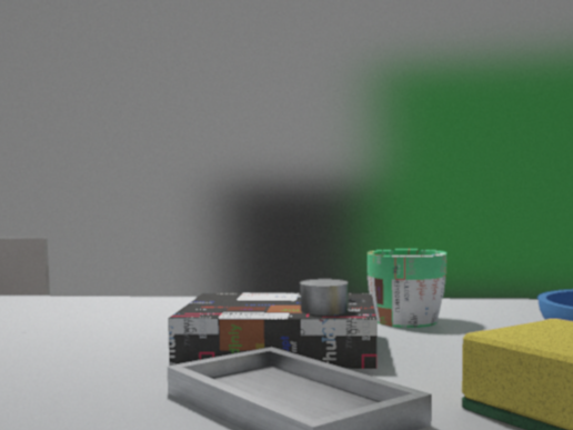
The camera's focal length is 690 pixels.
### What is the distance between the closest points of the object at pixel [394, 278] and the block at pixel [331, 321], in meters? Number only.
0.03

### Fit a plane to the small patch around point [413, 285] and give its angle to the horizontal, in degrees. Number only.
85

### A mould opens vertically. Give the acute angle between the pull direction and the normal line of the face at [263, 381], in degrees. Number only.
0

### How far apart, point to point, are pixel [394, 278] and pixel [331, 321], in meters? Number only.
0.13

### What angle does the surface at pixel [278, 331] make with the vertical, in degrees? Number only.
0

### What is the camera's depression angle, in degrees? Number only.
2

